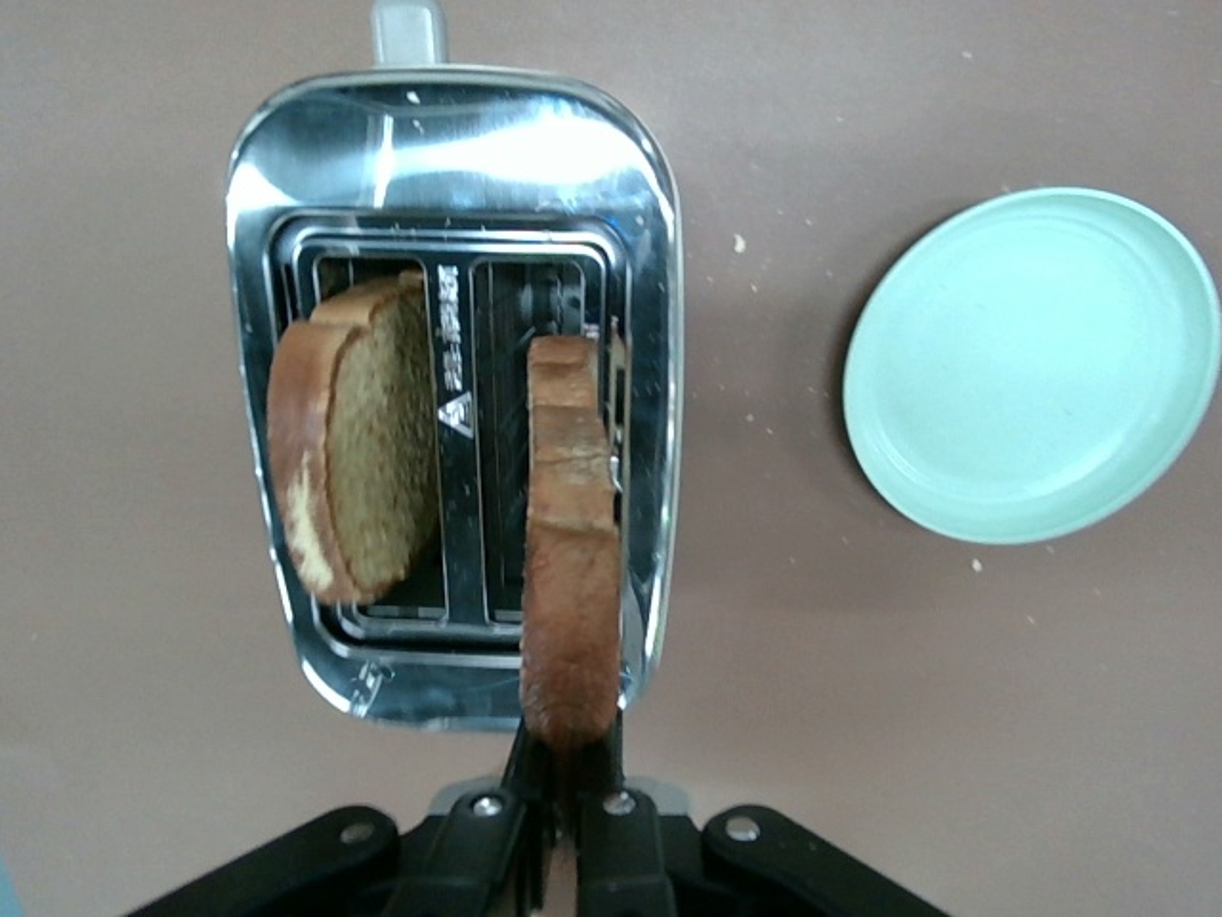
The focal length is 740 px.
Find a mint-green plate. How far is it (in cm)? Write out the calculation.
Pixel: (1033, 367)
Opposite edges: (1032, 191), (1032, 539)
Size in pixels = 539 - 191 = 348 px
Real size ~ 19.8 cm
Distance = focal length * real size / size in pixels = 740 * 19.8 / 348 = 42.1 cm
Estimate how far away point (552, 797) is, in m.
0.136
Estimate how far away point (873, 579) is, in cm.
47.7
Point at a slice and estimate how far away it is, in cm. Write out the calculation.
Pixel: (350, 386)
Opposite edges: (343, 292), (360, 603)
Size in pixels = sqrt((360 - 343)**2 + (603 - 292)**2) = 311 px
Real size ~ 10.4 cm
Distance = focal length * real size / size in pixels = 740 * 10.4 / 311 = 24.7 cm
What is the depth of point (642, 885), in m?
0.091
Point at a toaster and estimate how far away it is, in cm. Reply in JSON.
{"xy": [516, 186], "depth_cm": 22.8}
